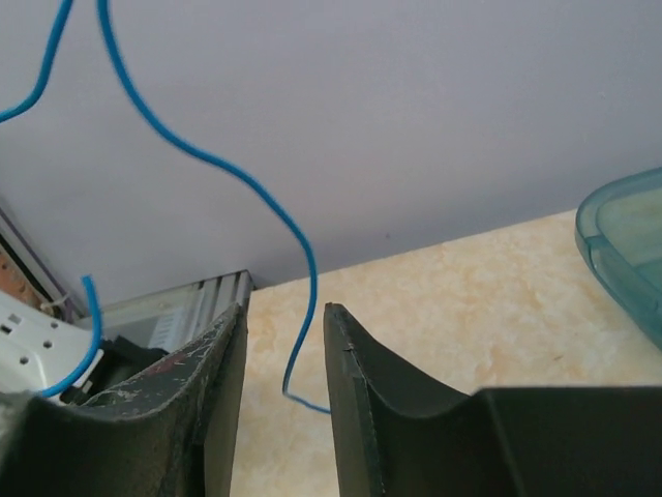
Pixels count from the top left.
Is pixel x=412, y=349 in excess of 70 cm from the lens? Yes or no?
No
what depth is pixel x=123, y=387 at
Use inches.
Estimated at 3.1 in.
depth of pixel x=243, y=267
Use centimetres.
65.9 cm from the camera.
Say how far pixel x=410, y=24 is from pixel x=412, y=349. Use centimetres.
Roughly 34.8 cm in a straight line.
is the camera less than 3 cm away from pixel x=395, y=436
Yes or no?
No
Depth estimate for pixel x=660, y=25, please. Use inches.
It's 20.0 in away.
